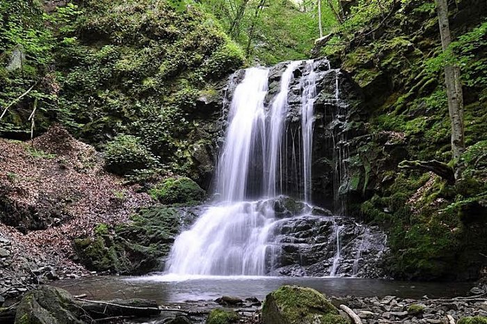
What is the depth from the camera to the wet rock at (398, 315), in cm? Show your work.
Edges: (390, 314), (407, 314)
True size across the view ≈ 20.6 cm
Apparent size = 407 − 390 = 17 px
Focal length ≈ 380 px
Distance = focal length × true size ÷ apparent size = 380 × 20.6 ÷ 17 = 460.5 cm
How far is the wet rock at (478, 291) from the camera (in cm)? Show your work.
Edges: (469, 291), (486, 291)
True size across the view ≈ 26.6 cm
Apparent size = 486 − 469 = 17 px
Distance = focal length × true size ÷ apparent size = 380 × 26.6 ÷ 17 = 594.6 cm
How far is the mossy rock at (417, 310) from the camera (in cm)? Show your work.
Edges: (406, 309), (425, 309)
True size across the view ≈ 22.5 cm
Apparent size = 425 − 406 = 19 px
Distance = focal length × true size ÷ apparent size = 380 × 22.5 ÷ 19 = 450.0 cm
